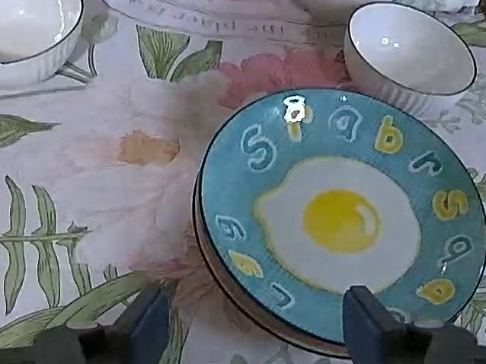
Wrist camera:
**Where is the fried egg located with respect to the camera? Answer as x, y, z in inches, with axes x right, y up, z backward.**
[2.4, -1.5, -15.5]

